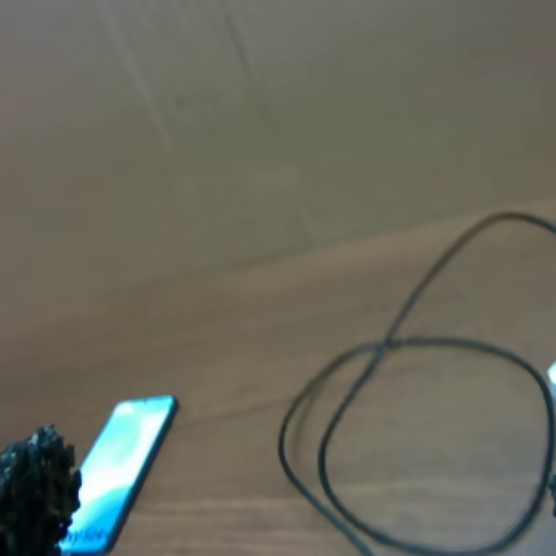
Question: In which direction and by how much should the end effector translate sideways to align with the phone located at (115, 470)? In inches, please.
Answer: Left 7.5in.

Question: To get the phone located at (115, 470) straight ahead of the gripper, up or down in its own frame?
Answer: Down.

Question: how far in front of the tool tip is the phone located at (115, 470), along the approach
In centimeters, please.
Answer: 26.2cm.

